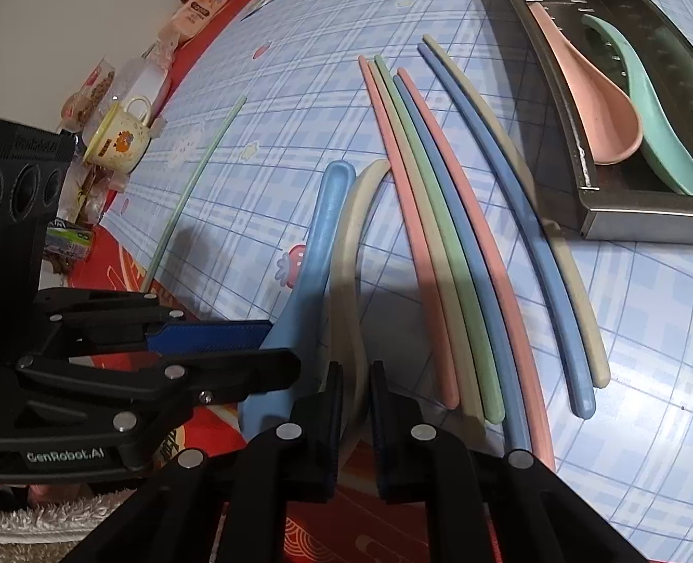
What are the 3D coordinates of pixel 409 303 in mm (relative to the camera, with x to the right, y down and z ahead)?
(26, 9, 131)

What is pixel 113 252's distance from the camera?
34.1 centimetres

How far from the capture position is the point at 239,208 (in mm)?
207

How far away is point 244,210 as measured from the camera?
203mm

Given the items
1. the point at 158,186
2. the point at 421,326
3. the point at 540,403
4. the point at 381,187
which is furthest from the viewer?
the point at 158,186

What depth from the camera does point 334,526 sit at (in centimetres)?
11.8

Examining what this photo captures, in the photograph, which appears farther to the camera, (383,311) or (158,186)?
(158,186)

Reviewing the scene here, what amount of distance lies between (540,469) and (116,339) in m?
0.162

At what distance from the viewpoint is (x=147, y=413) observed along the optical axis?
0.071 metres

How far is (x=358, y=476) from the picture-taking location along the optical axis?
0.120 meters

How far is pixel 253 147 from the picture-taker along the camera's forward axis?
0.221m

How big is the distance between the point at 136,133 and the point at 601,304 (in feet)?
1.733

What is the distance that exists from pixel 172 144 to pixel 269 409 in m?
0.344

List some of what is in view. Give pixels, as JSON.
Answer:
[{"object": "pale wall", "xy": [43, 21]}]

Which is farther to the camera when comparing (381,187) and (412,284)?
(381,187)

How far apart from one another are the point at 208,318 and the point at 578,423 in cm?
20.7

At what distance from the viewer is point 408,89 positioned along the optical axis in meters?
0.159

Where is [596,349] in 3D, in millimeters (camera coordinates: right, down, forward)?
(87, 23, 84)
